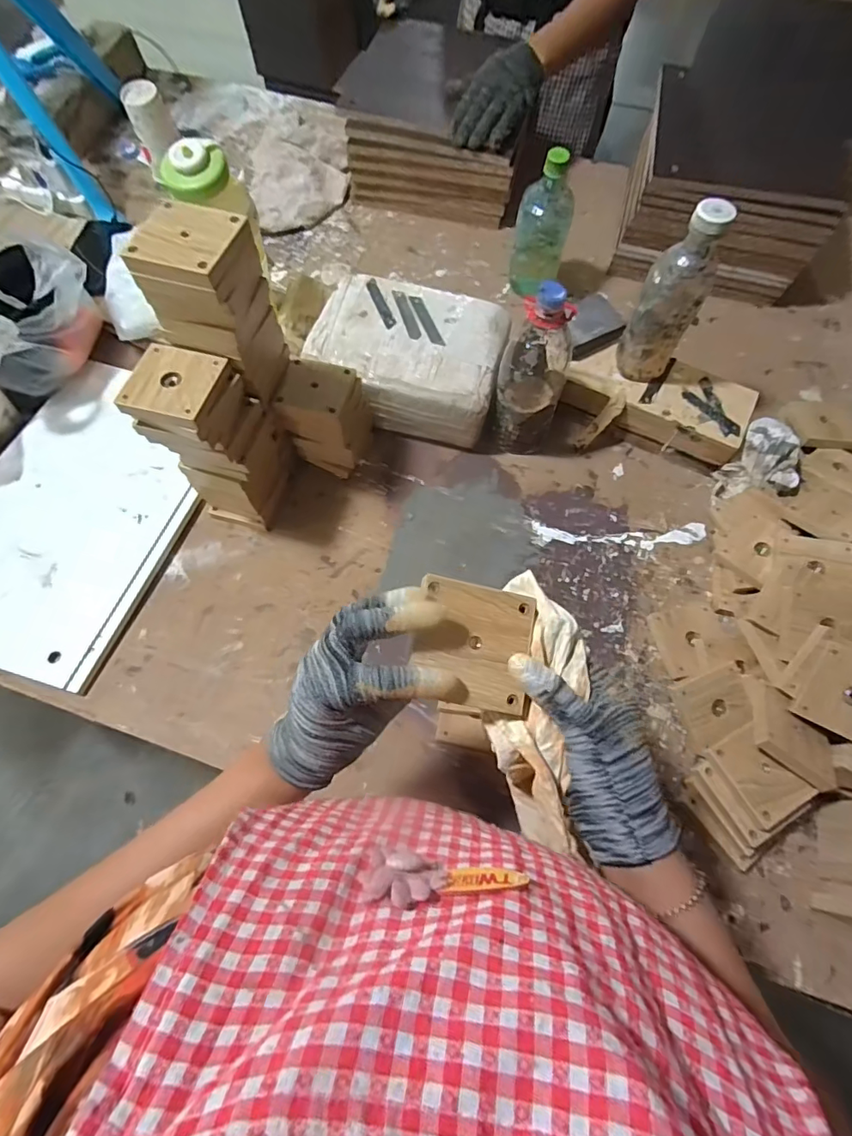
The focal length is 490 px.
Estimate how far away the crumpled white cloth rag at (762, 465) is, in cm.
68.6
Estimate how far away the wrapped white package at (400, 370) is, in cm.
72.3
